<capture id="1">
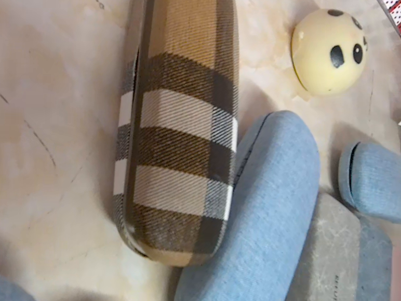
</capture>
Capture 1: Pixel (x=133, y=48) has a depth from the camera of 7.0 inches.
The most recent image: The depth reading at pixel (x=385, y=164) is 13.9 inches.
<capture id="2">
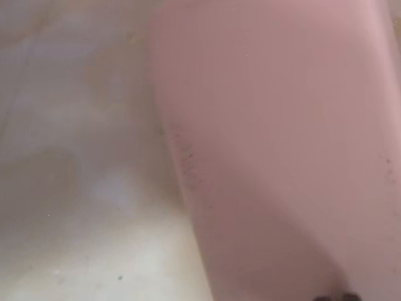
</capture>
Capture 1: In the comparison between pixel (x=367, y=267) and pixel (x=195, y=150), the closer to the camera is pixel (x=195, y=150).
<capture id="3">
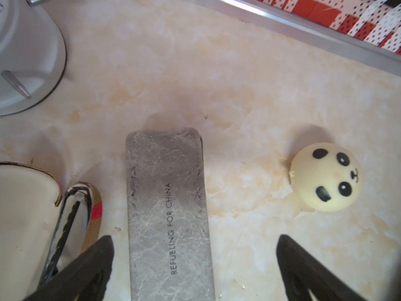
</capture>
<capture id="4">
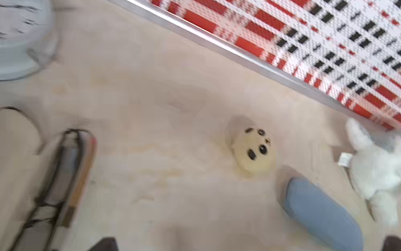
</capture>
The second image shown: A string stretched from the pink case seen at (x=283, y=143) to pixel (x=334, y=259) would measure 1.1 inches.
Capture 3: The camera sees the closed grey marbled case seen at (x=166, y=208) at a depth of 5.5 inches.
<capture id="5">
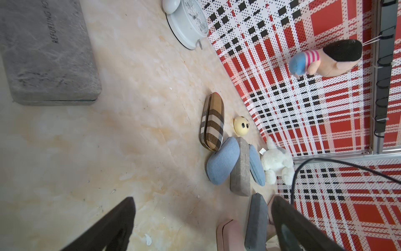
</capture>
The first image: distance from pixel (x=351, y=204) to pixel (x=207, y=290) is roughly 8.6 inches
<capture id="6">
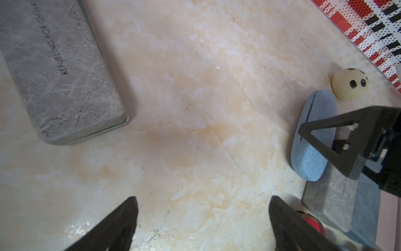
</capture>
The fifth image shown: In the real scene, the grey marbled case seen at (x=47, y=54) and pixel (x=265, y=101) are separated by 29.0 inches, point to point.
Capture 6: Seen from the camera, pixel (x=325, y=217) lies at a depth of 8.2 inches.
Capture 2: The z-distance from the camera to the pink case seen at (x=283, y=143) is 3.6 inches.
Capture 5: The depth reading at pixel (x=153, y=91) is 10.5 inches.
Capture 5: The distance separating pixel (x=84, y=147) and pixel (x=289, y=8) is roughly 24.4 inches.
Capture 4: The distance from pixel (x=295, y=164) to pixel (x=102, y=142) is 12.2 inches.
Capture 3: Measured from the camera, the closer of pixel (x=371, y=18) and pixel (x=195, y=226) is pixel (x=195, y=226).
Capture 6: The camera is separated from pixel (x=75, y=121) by 4.7 inches.
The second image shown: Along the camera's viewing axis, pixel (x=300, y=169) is 3.5 inches out.
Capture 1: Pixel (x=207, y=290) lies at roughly 7.0 inches from the camera.
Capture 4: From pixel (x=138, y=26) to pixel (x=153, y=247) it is 11.8 inches.
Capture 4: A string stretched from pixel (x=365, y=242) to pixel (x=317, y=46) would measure 14.3 inches.
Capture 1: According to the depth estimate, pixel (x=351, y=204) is 13.9 inches from the camera.
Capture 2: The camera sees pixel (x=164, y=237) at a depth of 6.1 inches.
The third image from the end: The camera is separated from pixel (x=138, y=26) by 17.3 inches.
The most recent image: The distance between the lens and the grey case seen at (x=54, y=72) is 4.7 inches.
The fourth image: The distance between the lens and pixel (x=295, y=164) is 18.3 inches.
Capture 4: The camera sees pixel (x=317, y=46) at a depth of 20.9 inches.
